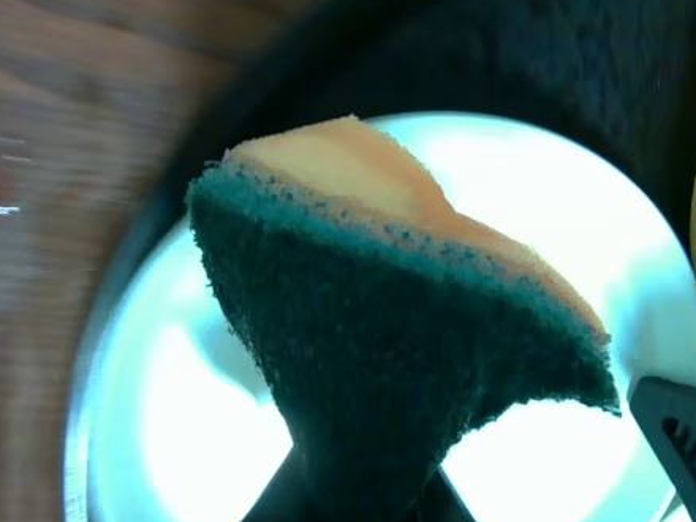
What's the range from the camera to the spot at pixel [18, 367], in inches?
5.9 inches.
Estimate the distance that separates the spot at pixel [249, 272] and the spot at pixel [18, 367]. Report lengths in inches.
5.0 inches.
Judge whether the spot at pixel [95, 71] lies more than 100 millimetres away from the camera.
Yes.
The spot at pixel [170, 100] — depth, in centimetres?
13.9 centimetres.
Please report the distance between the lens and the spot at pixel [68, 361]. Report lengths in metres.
0.153 metres.
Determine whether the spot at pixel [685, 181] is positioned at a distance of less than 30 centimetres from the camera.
Yes.
